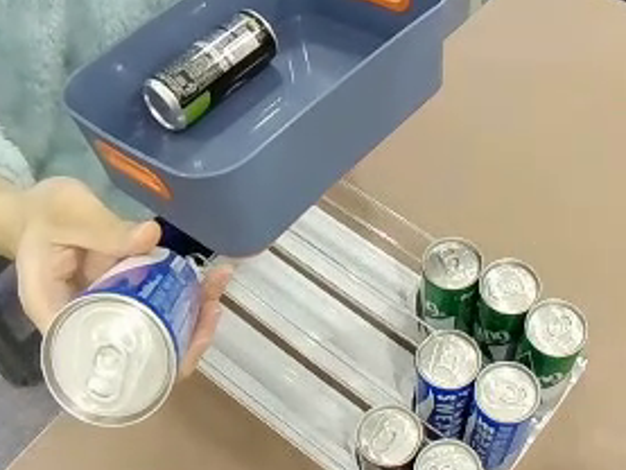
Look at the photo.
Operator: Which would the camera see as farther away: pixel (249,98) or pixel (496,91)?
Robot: Pixel (496,91)
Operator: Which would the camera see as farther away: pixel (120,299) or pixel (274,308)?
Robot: Pixel (274,308)
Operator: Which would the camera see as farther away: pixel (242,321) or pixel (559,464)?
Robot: Pixel (242,321)
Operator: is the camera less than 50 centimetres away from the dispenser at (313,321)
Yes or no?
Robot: No
